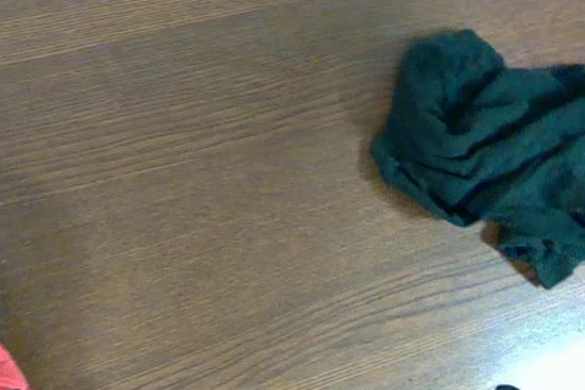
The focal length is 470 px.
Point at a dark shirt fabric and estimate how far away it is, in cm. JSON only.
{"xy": [540, 151], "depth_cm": 34.9}
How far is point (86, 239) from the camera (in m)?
0.333
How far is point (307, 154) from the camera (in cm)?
36.4
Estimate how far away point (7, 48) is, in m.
0.343
